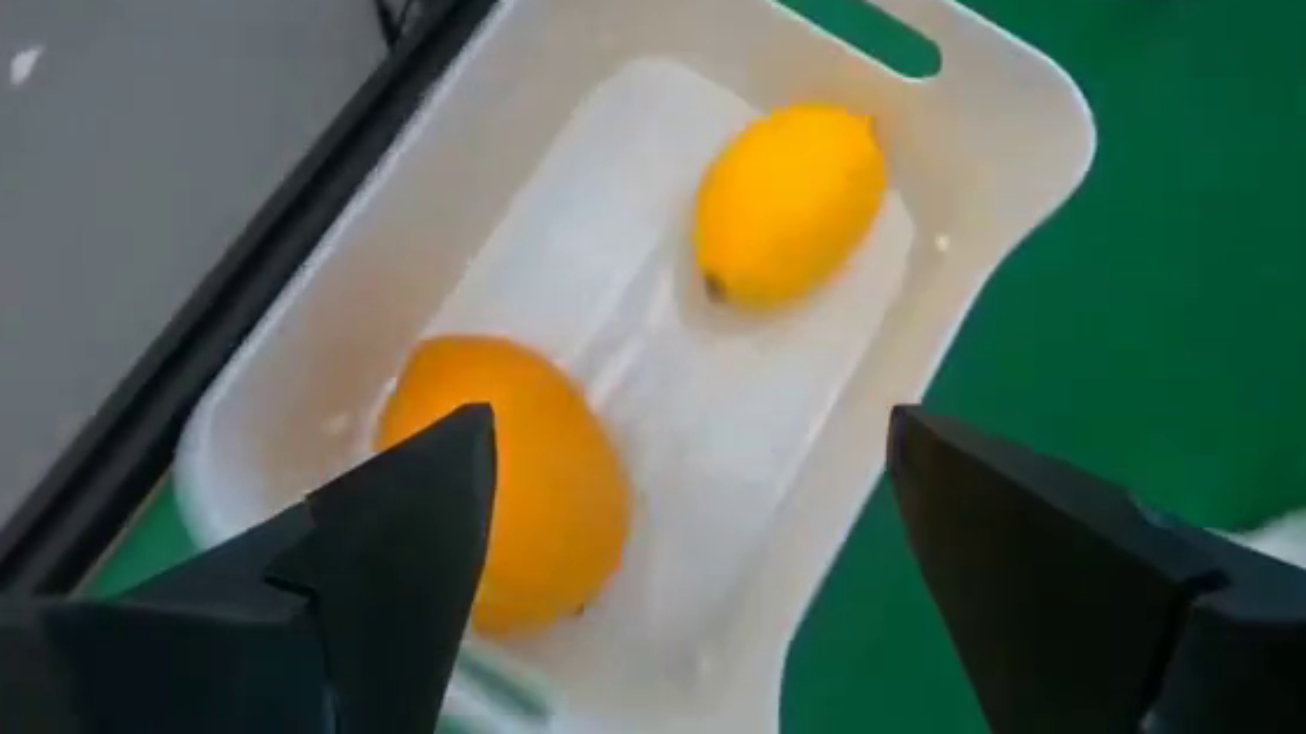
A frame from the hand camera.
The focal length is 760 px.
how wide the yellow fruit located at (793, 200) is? ~6.5cm.
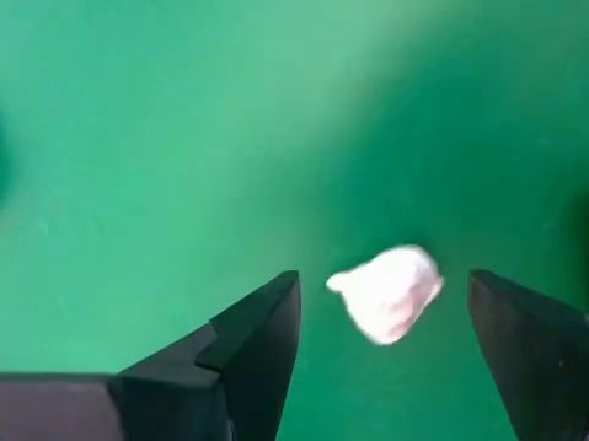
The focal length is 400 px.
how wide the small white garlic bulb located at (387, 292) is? ~2.6cm.
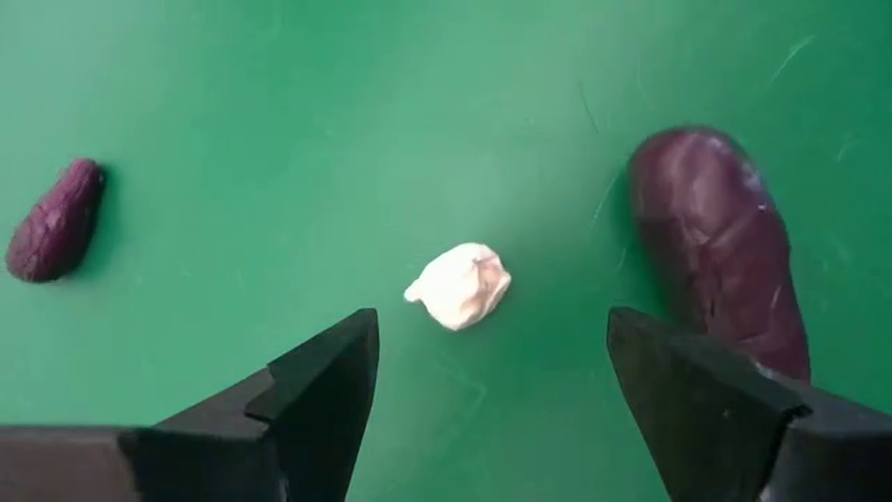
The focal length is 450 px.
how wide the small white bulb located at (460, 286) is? ~3.4cm.
